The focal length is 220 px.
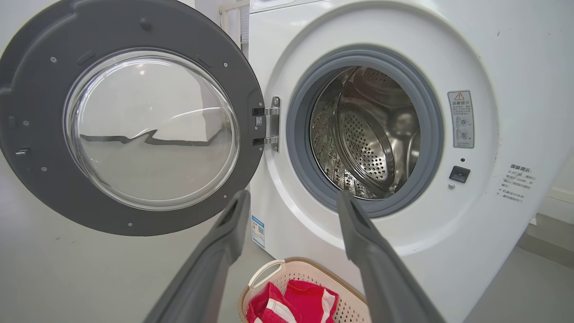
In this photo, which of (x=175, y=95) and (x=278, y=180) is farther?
(x=278, y=180)

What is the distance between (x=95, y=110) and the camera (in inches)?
13.76

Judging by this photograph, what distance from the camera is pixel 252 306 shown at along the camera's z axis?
50.7 cm

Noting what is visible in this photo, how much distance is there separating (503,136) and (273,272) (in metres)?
0.536

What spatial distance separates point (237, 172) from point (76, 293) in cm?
60.3

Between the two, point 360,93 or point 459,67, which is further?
point 360,93

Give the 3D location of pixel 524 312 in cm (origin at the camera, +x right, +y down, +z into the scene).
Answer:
(74.6, 41.2, 63.4)

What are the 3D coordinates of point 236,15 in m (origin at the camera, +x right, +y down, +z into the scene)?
(-0.379, -1.252, 1.639)

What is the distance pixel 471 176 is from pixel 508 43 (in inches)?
6.88

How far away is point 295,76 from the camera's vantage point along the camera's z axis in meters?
0.496

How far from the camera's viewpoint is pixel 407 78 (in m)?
0.342

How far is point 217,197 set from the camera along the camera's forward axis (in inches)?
21.42

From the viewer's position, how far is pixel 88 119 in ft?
1.140

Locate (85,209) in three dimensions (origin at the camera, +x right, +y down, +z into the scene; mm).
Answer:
(-377, 55, 404)

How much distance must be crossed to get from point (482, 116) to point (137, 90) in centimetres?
53.5

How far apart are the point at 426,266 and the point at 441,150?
8.15 inches

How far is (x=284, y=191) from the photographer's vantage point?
623mm

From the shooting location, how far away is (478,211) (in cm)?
31.2

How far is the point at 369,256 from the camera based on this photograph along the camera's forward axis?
0.074 metres

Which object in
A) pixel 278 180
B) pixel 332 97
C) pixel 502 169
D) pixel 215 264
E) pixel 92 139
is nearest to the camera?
pixel 215 264

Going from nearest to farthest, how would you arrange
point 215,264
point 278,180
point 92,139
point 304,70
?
point 215,264 < point 92,139 < point 304,70 < point 278,180

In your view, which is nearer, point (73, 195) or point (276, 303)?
point (73, 195)

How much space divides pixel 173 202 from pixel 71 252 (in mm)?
617
